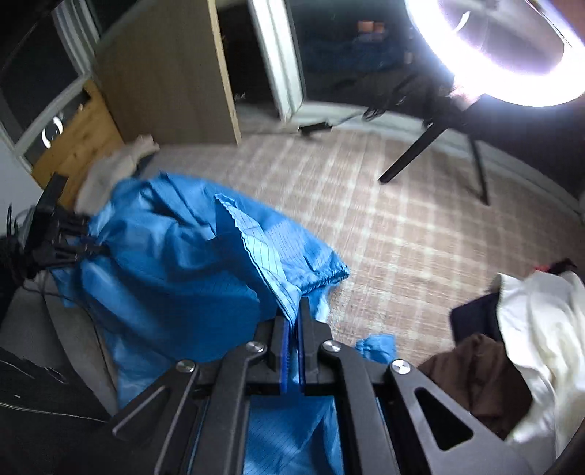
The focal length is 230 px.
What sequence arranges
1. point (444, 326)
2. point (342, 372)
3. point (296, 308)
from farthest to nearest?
point (444, 326) → point (296, 308) → point (342, 372)

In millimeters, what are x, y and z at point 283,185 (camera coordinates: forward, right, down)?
(369, -11, -94)

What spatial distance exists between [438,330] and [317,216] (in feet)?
0.758

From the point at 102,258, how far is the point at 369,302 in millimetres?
366

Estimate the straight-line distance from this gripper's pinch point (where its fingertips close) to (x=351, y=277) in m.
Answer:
0.161

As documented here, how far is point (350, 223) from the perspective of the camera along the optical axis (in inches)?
12.21

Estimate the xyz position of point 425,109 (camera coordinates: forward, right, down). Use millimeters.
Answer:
(361, 292, -288)

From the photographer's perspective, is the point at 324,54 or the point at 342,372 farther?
the point at 324,54

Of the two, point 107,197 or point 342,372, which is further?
point 107,197

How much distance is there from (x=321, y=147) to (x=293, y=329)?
0.379 meters

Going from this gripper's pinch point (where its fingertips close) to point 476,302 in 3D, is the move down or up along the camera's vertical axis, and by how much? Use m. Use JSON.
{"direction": "down", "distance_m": 0.041}

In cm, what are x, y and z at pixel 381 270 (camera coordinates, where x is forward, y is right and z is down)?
(26.8, 11.5, 3.7)

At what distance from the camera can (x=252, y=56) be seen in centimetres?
38.5

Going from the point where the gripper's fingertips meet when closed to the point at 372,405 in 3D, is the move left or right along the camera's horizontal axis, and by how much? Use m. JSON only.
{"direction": "right", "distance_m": 0.022}

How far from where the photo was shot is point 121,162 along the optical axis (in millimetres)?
454

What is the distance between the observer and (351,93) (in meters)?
0.417

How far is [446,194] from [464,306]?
0.624 ft

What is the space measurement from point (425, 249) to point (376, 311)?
0.112 metres

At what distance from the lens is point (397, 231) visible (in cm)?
29.1

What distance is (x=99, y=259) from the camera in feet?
0.773

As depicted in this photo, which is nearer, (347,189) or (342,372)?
(342,372)

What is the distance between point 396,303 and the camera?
244 mm

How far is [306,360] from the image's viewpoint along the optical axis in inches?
2.93

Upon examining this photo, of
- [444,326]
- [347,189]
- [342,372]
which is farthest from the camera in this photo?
[347,189]

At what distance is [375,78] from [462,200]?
304mm

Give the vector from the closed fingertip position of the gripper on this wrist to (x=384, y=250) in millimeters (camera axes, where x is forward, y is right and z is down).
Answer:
(152, 124, -25)

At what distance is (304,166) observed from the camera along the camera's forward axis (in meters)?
0.384
